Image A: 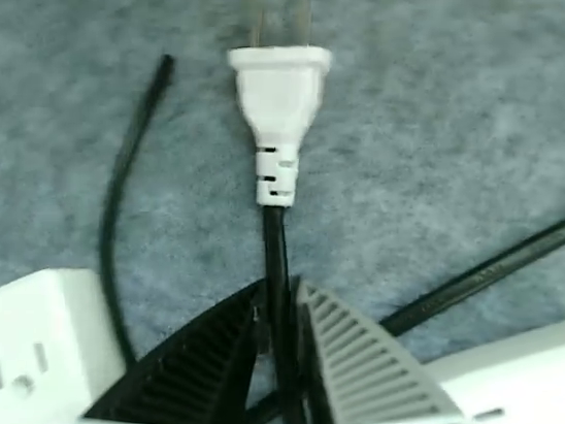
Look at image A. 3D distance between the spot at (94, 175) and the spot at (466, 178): 4.9 in
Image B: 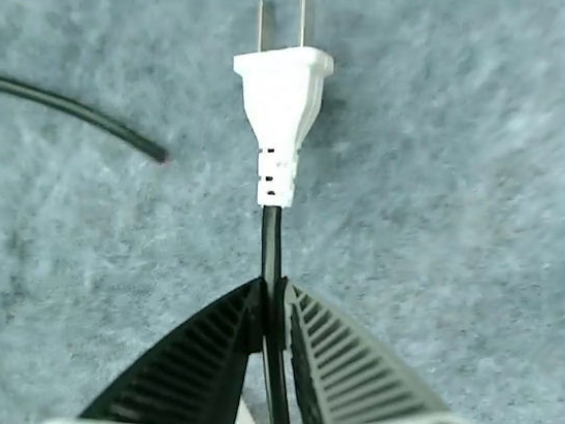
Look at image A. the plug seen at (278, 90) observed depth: 5.5 in
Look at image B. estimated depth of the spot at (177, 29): 4.7 in
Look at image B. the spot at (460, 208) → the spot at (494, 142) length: 0.9 in
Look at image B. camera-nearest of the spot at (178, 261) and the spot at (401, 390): the spot at (401, 390)
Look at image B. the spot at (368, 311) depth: 6.7 in
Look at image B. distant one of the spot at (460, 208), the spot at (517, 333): the spot at (517, 333)
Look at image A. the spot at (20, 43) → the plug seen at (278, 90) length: 3.7 in
